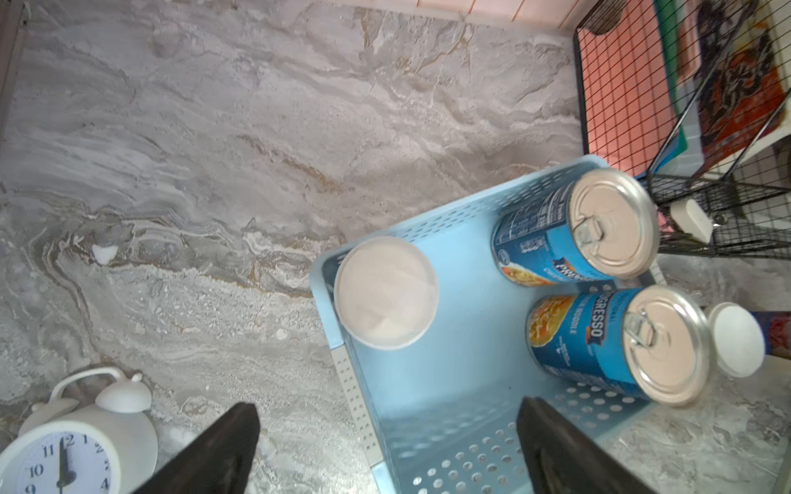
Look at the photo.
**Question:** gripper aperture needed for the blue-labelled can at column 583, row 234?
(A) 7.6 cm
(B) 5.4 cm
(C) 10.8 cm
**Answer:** (A)

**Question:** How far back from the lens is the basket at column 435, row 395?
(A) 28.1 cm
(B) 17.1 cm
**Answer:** (A)

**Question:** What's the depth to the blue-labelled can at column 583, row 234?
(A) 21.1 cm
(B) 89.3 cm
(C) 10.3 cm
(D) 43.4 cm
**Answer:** (A)

